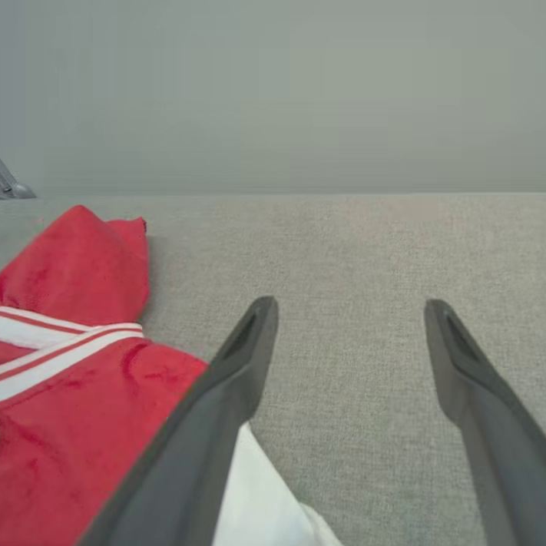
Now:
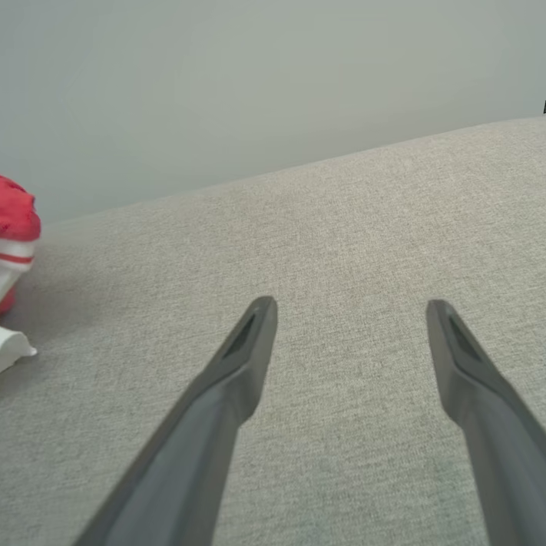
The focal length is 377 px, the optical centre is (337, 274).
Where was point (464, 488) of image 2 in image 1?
out of view
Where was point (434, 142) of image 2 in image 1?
[524, 212]
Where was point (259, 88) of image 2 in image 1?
[355, 93]
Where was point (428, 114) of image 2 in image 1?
[529, 153]
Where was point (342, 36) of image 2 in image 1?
[456, 55]
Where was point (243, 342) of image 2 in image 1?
on the gripper
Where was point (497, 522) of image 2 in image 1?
on the gripper
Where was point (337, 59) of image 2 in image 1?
[444, 78]
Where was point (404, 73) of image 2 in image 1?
[514, 105]
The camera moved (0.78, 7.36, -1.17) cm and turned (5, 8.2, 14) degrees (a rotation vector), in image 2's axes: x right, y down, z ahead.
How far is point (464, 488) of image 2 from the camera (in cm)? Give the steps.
In image 1: out of view, so can't triangulate
Depth ≈ 13.4 cm
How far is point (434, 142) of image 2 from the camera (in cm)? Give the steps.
In image 1: (524, 212)
Lens distortion: small
Corrected for the turn = (524, 212) rotated by (-5, -8.2, -14) degrees = (444, 214)
Parallax in y = 214 − 142 = 72 px
Pixels from centre = 214 − 274 = -60 px
Depth = (focal length × move down − pixels from centre × move ahead) ÷ parallax = (377 × 7.36 − (-60) × (-1.17)) ÷ 72 = (2774.72 − 70.2) ÷ 72 = 2704.52 ÷ 72 = 37.6 cm
